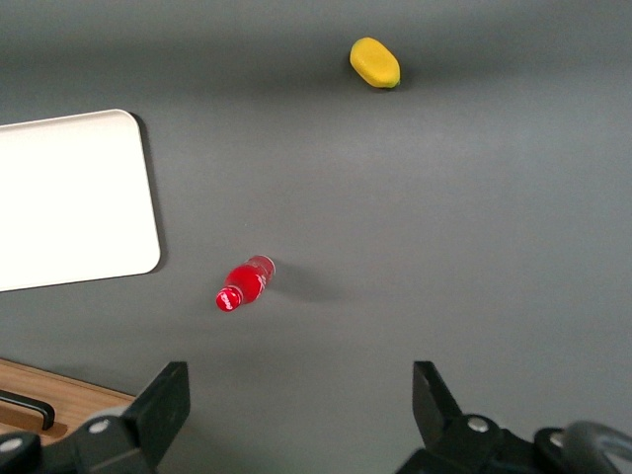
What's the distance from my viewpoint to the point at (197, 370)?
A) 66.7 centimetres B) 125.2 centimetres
A) 66.7 centimetres
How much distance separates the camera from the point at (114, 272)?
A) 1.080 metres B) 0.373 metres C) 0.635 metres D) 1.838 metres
C) 0.635 metres
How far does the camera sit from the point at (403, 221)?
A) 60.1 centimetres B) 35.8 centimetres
A) 60.1 centimetres
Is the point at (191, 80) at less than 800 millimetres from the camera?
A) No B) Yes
B) Yes
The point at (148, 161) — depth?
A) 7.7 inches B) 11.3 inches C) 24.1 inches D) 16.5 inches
C) 24.1 inches
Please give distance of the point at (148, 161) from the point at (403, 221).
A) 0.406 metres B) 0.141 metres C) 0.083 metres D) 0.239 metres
A) 0.406 metres
